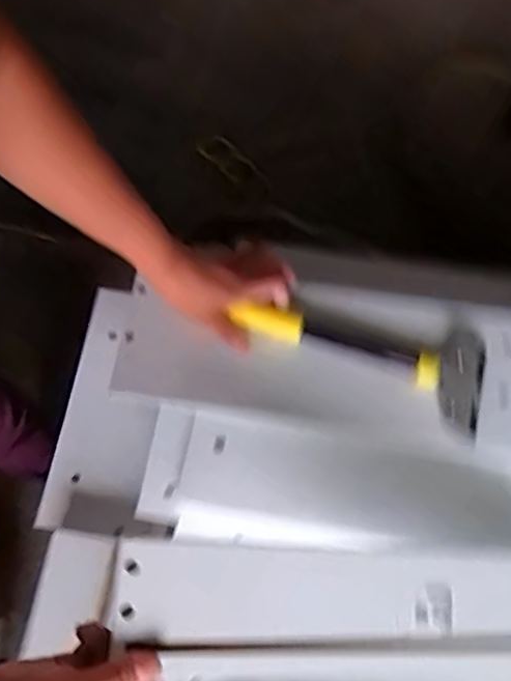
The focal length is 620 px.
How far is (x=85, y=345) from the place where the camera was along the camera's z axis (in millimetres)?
810

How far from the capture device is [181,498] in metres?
0.635

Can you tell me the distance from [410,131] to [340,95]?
0.226 metres

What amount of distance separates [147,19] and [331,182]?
2.270ft

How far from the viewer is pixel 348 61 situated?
1681 millimetres

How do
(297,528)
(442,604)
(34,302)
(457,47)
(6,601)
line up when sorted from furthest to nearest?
1. (457,47)
2. (34,302)
3. (6,601)
4. (297,528)
5. (442,604)

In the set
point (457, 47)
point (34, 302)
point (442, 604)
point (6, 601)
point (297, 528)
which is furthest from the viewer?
point (457, 47)

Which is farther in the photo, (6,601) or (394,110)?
(394,110)

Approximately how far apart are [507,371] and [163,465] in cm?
37.1

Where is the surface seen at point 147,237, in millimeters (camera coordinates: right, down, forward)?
(-96, -91, 566)

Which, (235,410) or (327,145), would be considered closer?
(235,410)

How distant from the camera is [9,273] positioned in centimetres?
131.8

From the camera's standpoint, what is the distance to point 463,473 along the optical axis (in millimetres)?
591

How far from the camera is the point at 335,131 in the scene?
1673mm

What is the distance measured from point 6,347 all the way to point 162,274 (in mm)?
796

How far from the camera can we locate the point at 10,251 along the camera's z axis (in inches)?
52.43

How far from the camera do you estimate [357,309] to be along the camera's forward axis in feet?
2.143

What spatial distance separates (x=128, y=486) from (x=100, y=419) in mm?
92

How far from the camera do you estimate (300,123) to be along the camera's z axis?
67.61 inches

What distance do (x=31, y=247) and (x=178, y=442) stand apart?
2.842 ft

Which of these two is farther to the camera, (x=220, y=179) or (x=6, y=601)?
(x=220, y=179)

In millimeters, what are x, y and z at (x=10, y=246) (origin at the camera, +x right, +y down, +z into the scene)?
(-514, -196, 1334)

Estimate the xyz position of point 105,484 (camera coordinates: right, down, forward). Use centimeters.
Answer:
(-18.4, 17.7, 75.4)
